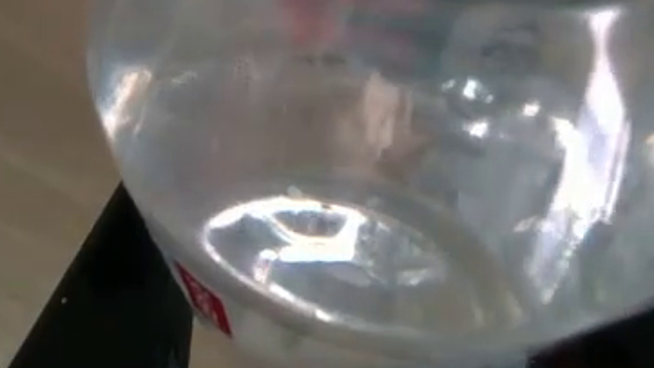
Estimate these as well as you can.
**Question:** Tell me the distance from the viewpoint to pixel [67, 11]. Measure in centimeters.
**Answer:** About 50.5 centimeters.

**Question:** Give me the depth of pixel [31, 300]. Measure in centimeters.
**Answer:** About 36.6 centimeters.

**Question:** how far is it pixel [6, 11] to pixel [67, 11]
Measure in centimeters.
**Answer:** About 5.9 centimeters.

**Question:** From the camera, how far is pixel [9, 174]? Measure in centimeters.
**Answer:** About 39.2 centimeters.

**Question:** How much distance separates the camera from pixel [33, 200]? Measure in centimeters.
**Answer:** About 39.8 centimeters.

**Question:** please estimate depth for pixel [6, 11]
Measure in centimeters.
**Answer:** About 45.6 centimeters.

**Question:** How far into the scene is pixel [33, 140], counting from the camera? Measure in centimeters.
**Answer:** About 42.0 centimeters.

